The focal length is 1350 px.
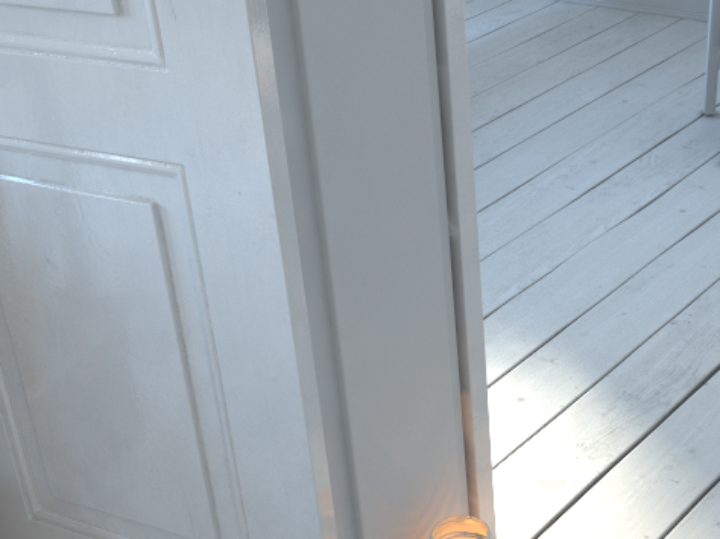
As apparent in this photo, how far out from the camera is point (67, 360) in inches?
72.9

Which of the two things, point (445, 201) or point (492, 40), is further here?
point (492, 40)

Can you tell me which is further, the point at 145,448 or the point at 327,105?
the point at 145,448

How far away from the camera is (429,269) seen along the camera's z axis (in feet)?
5.87

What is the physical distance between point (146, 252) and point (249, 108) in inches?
11.0

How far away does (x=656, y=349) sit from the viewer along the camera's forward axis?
261 centimetres

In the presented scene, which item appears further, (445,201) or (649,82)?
(649,82)

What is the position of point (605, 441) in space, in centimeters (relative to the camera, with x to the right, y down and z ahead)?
(43, 30, 234)

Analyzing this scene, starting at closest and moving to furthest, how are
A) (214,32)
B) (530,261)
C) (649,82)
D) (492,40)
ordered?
(214,32) → (530,261) → (649,82) → (492,40)

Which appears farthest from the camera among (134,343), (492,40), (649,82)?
(492,40)

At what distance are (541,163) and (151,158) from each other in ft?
6.74

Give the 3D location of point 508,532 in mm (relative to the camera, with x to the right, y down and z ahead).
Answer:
(238, 423, 2139)

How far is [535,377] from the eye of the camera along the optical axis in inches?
101

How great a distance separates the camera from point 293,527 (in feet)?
5.76

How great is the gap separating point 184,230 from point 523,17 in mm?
3301

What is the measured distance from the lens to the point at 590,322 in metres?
2.73

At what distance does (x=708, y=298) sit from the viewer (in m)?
2.77

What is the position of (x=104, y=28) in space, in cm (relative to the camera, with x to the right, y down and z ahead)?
(-29, -27, 156)

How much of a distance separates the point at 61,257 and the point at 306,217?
0.36 m

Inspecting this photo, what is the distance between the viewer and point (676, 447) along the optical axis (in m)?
2.30

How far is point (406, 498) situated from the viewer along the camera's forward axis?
187 centimetres

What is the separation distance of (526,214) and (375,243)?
1.60 metres

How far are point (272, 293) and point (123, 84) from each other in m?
0.29
